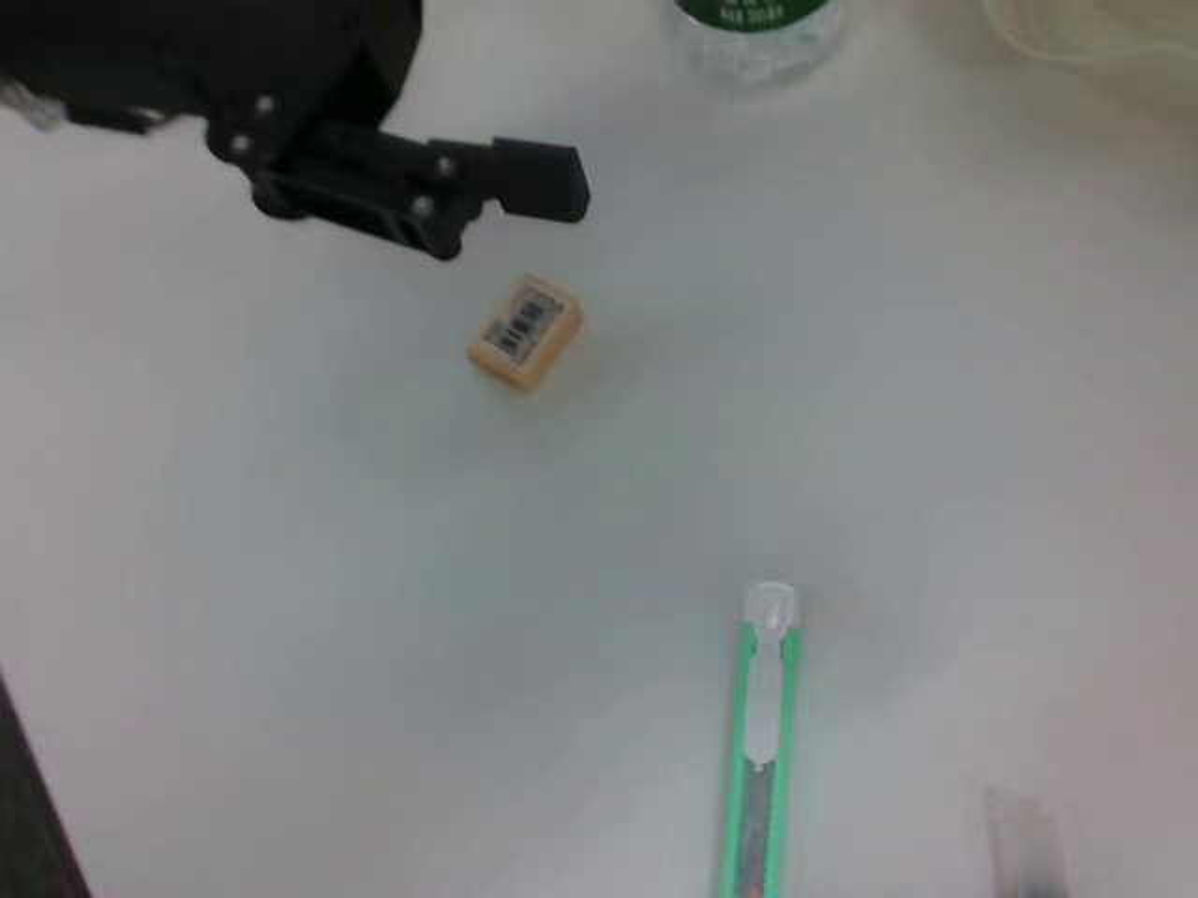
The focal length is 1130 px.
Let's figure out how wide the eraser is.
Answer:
roughly 2.3 cm
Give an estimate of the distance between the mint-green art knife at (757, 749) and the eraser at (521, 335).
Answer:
roughly 13.9 cm
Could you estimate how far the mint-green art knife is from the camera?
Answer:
roughly 28.8 cm
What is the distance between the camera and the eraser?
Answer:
roughly 34.2 cm
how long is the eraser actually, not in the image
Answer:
roughly 3.4 cm
